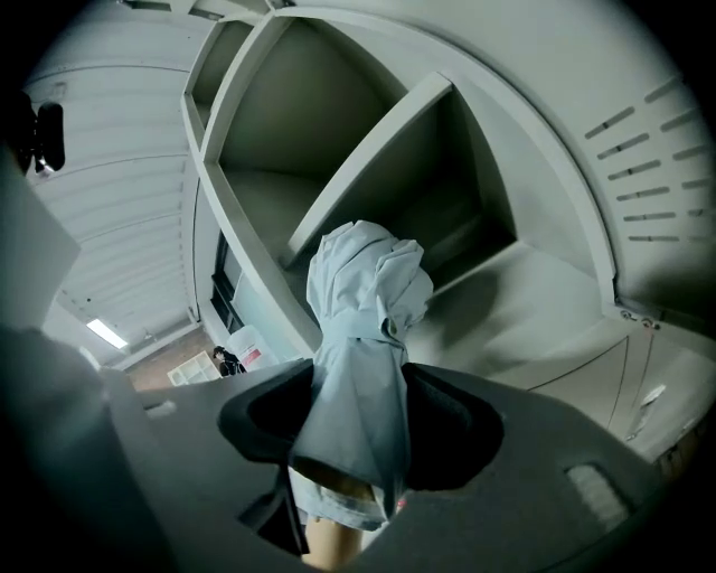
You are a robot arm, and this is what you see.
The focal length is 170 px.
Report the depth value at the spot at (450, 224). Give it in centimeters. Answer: 40.7 centimeters.
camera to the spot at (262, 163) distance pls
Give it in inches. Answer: 10.9 inches.
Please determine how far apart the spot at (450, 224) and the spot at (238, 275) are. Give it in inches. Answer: 96.2 inches.
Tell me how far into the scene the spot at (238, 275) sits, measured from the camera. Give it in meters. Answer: 2.002 meters.
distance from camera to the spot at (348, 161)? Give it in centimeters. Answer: 14.2 centimeters.
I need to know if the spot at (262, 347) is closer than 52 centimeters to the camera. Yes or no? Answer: No.
